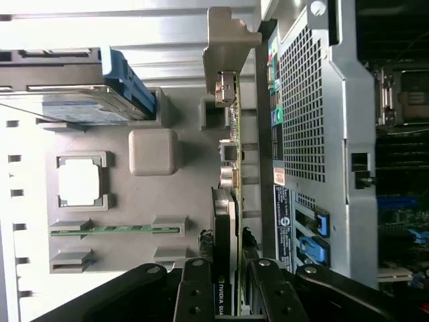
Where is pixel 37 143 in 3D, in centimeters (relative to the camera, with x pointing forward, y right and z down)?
(29.7, -20.1, -2.3)

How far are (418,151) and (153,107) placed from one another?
0.293m

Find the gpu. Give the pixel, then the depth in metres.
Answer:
(226,220), 0.134 metres

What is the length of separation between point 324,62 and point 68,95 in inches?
6.14

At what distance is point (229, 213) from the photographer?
13.6 centimetres

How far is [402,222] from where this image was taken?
29.7 centimetres

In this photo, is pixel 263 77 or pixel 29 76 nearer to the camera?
pixel 29 76

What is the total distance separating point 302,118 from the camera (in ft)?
0.646

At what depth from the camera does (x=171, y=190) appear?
297 millimetres

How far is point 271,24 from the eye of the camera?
0.829ft

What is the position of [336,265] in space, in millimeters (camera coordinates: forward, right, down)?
(152, 71, 59)

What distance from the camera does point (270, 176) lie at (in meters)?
0.291

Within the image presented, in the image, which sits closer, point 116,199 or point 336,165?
point 336,165

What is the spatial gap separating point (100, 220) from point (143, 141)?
178 millimetres

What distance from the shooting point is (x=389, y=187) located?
29.4 centimetres

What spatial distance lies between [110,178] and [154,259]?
101 millimetres

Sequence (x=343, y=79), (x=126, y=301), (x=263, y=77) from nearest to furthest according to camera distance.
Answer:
1. (x=126, y=301)
2. (x=343, y=79)
3. (x=263, y=77)

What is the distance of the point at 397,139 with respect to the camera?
29.1cm
